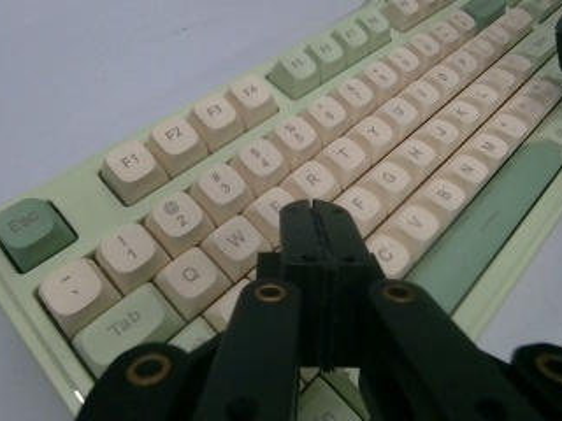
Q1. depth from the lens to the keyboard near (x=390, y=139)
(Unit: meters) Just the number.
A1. 0.159

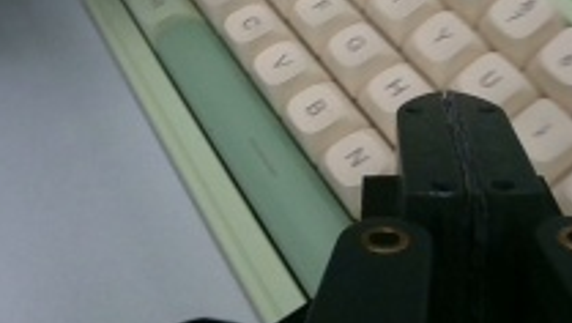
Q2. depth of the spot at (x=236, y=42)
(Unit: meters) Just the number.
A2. 0.173

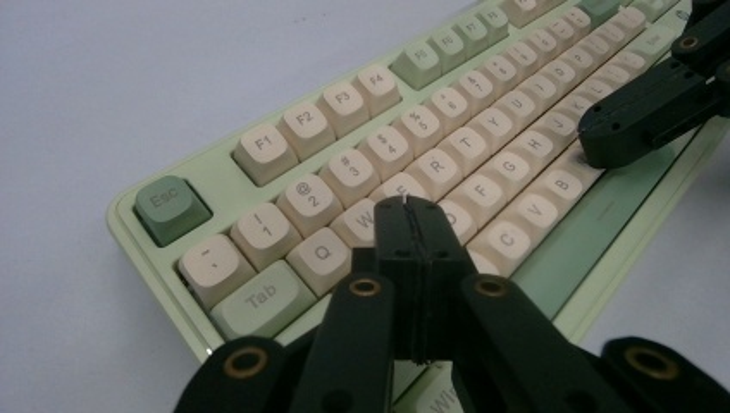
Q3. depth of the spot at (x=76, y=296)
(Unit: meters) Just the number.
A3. 0.138

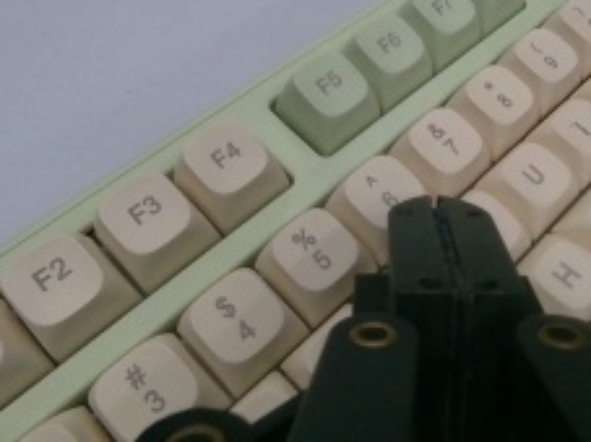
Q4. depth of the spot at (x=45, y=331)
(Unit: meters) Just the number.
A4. 0.104

